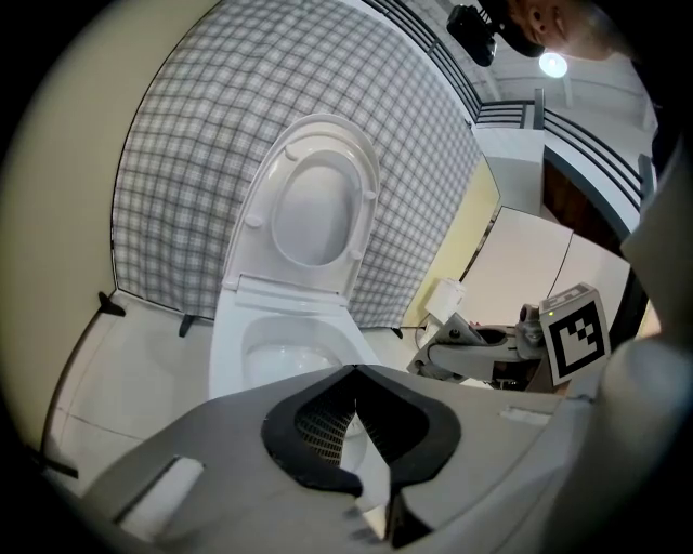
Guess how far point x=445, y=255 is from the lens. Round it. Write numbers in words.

one hundred twenty-four centimetres

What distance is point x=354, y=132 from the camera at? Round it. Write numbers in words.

forty centimetres

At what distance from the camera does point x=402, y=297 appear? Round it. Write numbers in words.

one hundred twenty-two centimetres

